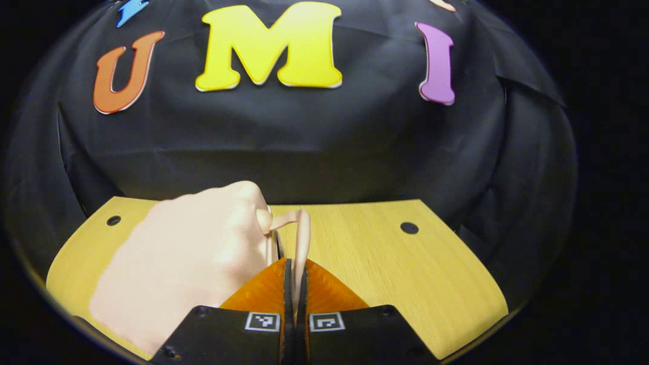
The camera is separated from the spot at pixel column 303, row 144 by forty-one centimetres.
The camera is separated from the spot at pixel column 381, row 154 by forty-six centimetres.
The photo places the spot at pixel column 375, row 187 at a depth of fifty-one centimetres.
Measured from the camera, the spot at pixel column 384, row 104 is forty centimetres away.
The Euclidean distance from the spot at pixel column 381, row 154 to the spot at pixel column 303, row 144 measures twenty centimetres.
The spot at pixel column 228, row 64 has a depth from the camera of thirty centimetres.
The photo places the spot at pixel column 410, row 292 at a depth of twenty-six centimetres.
The direct distance between the spot at pixel column 410, row 292 and the spot at pixel column 228, row 64 works out to sixty-one centimetres.
